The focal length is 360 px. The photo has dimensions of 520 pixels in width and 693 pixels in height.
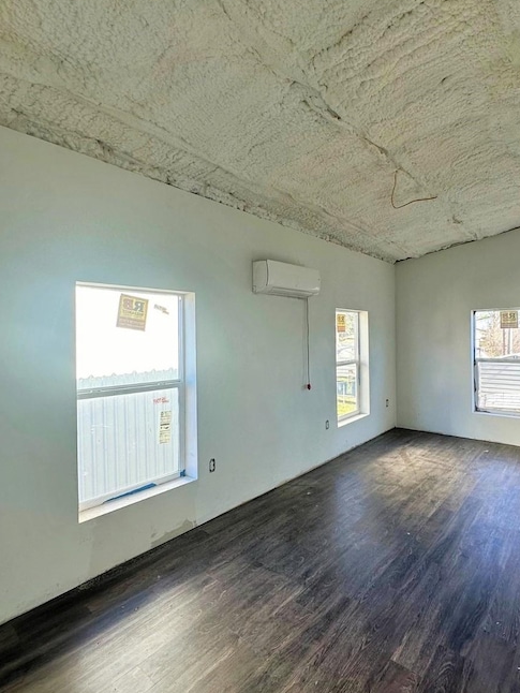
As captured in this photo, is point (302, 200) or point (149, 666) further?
point (302, 200)

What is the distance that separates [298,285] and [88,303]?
1840mm

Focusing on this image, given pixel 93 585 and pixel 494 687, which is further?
pixel 93 585

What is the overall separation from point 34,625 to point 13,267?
1.88 m

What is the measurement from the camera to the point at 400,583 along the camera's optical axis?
2176 millimetres

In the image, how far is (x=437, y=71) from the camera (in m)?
1.83

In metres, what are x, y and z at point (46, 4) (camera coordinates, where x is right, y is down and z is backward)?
(-0.79, -1.28, -1.40)

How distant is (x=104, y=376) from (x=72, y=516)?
855 millimetres

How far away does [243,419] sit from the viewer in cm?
328

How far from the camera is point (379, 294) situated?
5.26 metres

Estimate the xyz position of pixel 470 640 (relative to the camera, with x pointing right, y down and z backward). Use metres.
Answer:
(1.05, 1.45, -1.73)

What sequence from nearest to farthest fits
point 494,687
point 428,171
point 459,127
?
1. point 494,687
2. point 459,127
3. point 428,171

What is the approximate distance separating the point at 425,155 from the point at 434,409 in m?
3.90

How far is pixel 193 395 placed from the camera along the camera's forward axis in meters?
2.94

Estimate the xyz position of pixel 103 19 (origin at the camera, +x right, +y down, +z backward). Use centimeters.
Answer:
(-61, -130, -146)

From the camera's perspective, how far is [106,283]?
241 cm

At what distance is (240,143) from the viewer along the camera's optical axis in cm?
233

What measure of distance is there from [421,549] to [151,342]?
2465 millimetres

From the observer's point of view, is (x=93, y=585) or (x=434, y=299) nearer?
(x=93, y=585)

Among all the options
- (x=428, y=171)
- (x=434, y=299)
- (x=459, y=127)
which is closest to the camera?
(x=459, y=127)

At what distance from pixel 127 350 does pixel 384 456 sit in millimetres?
3387

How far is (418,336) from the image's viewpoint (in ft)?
17.9

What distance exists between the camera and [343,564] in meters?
2.39
